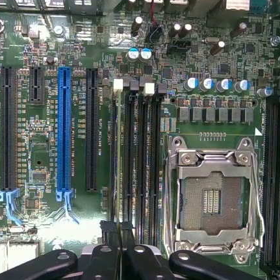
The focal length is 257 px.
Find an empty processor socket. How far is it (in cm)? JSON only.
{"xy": [212, 198], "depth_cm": 20.3}
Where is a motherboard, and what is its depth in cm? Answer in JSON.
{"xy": [39, 166], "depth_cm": 19.6}
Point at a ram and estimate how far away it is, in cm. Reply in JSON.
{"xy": [119, 166], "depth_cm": 18.9}
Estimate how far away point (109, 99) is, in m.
0.197
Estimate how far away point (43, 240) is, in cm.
19.8
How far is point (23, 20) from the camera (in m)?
0.191
